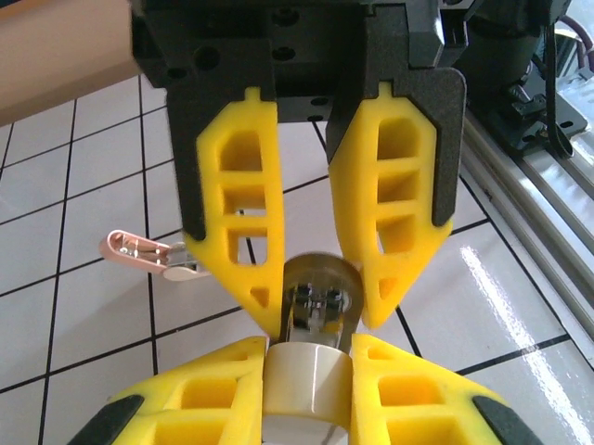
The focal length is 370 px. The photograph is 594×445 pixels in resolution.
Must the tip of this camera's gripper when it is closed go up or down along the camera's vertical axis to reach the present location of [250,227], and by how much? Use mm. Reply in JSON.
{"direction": "up", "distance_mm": 33}

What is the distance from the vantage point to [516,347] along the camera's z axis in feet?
0.819

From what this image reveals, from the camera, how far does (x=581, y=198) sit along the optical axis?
29.4 centimetres

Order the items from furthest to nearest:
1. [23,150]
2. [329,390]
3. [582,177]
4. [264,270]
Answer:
[23,150] → [582,177] → [264,270] → [329,390]

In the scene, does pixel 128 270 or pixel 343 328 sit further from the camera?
pixel 128 270

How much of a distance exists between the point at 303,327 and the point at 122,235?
0.245 metres

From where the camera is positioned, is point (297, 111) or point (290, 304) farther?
point (297, 111)

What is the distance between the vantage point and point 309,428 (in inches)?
2.73

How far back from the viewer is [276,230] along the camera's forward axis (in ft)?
0.311

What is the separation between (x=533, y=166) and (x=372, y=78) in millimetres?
296

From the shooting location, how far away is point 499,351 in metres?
0.251

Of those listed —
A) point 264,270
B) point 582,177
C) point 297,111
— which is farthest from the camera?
point 582,177

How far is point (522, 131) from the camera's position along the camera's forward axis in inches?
12.88

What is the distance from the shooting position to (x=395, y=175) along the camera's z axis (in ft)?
0.321

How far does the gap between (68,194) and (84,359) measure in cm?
20.8

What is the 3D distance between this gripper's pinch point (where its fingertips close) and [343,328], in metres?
0.016

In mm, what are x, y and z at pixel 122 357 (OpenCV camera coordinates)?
(-146, 113, 310)

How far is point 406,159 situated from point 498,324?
219 millimetres

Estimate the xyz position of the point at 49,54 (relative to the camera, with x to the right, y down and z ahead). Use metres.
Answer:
(-0.360, -0.250, 0.533)

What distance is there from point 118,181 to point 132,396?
0.407 m

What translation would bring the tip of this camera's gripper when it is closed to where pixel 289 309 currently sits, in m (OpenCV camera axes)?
(-0.003, -0.010, 0.010)

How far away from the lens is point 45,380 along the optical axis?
1.031 feet

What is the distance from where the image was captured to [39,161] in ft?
1.551

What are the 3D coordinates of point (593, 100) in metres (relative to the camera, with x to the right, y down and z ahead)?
(0.279, -0.116, 0.340)

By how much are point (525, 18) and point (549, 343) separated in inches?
9.37

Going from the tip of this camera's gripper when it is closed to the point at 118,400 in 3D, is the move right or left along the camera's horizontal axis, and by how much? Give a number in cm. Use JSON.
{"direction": "left", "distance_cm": 3.2}

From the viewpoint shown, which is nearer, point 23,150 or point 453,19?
point 453,19
